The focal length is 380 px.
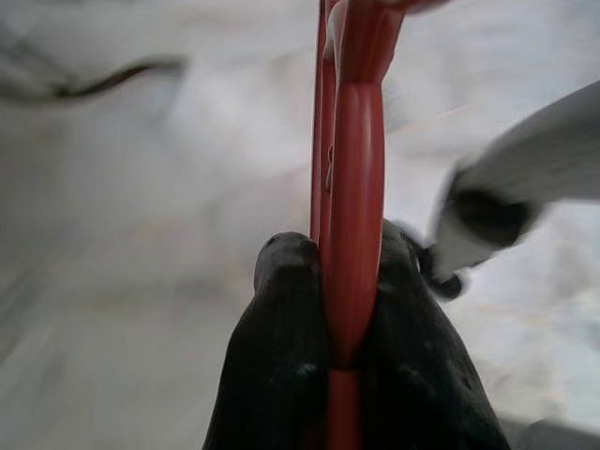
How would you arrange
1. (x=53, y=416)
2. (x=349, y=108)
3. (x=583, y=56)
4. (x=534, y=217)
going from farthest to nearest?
1. (x=583, y=56)
2. (x=53, y=416)
3. (x=534, y=217)
4. (x=349, y=108)

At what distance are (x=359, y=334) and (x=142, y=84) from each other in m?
0.882

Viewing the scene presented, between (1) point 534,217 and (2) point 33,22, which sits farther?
(2) point 33,22

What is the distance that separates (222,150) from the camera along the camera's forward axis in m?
0.787

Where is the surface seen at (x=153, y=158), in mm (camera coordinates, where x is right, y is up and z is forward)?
(-311, 129, 792)

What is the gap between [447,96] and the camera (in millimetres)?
845

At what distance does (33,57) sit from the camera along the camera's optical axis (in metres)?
0.820

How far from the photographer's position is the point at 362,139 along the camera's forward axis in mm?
61

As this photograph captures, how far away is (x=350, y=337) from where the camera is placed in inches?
2.47

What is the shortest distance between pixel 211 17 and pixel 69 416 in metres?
0.868

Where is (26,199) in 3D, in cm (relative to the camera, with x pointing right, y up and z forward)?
(-57.5, 4.6, 79.3)

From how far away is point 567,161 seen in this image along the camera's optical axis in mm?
260

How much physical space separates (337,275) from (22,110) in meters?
0.984

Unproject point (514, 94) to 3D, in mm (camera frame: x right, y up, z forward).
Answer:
(473, 287, 865)

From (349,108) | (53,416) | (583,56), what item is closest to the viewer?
(349,108)

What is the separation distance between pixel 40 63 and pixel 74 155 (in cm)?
21.5

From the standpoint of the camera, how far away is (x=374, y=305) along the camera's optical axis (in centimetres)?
6.3

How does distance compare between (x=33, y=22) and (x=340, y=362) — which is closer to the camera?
(x=340, y=362)

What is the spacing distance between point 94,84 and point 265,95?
364 mm

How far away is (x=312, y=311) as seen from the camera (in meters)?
0.061

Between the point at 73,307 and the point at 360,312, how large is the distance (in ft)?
2.804

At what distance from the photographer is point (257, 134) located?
0.793m
